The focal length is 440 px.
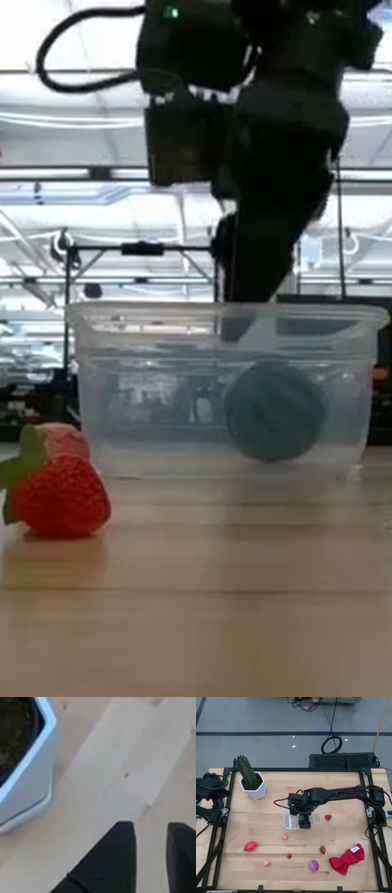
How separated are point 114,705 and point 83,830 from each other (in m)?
0.138

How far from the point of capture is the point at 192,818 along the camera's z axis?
427 mm

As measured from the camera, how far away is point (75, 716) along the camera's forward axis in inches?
18.05

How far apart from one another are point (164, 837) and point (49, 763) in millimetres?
140

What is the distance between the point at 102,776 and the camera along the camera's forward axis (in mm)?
440

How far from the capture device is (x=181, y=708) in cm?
45.9

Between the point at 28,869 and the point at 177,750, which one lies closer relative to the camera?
the point at 28,869

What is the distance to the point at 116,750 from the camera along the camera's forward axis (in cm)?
44.7

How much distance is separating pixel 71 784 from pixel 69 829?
45mm

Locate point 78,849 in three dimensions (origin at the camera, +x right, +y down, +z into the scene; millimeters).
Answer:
(-18, 52, 422)

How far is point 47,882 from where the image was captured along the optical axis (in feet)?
1.358

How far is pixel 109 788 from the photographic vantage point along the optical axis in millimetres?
436

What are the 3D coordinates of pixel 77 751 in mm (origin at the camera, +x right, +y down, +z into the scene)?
(-21, -45, 448)

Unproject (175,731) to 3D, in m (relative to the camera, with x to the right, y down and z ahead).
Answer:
(0.081, -0.067, 0.452)

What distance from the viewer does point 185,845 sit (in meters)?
0.091

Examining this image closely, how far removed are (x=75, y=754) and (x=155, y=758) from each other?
0.267 ft

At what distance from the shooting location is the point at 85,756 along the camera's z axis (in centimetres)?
44.6

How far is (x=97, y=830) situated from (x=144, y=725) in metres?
0.121

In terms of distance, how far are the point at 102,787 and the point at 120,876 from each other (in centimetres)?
36.1
